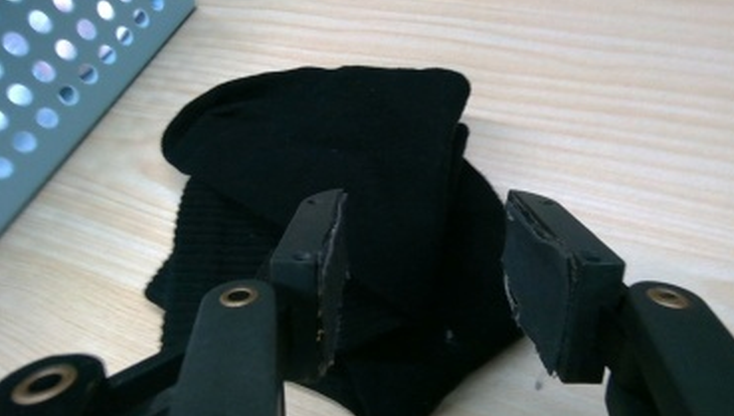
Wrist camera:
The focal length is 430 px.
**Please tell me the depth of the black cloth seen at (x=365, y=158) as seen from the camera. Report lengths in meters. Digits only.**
0.179

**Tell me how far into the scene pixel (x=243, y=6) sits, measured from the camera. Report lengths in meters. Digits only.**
0.270

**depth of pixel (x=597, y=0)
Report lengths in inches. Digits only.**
8.9

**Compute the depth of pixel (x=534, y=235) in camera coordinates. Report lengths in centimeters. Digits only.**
8.2

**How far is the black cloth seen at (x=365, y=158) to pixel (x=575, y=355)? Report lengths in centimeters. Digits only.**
12.1

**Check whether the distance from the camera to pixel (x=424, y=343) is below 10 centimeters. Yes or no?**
No

